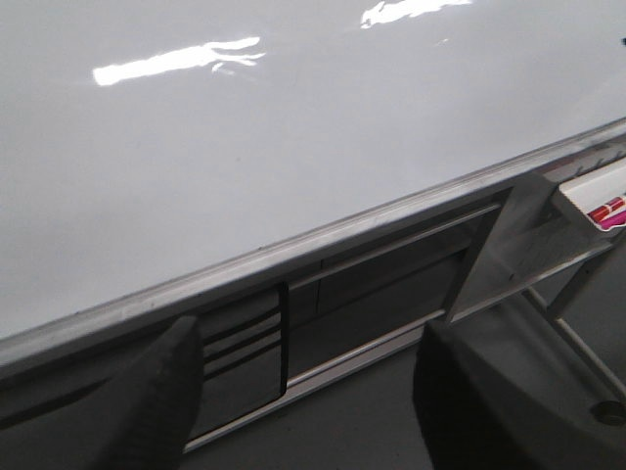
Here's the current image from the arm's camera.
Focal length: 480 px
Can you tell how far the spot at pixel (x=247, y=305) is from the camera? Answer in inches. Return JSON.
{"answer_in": 19.0}

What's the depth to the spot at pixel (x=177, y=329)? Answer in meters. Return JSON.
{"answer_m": 0.100}

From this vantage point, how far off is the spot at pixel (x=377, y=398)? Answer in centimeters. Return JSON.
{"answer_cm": 115.1}

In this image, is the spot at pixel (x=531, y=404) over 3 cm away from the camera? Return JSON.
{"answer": true}

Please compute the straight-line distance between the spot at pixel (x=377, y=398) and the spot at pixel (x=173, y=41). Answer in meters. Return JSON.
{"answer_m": 1.024}

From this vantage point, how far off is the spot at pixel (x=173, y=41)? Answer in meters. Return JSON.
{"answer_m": 0.322}

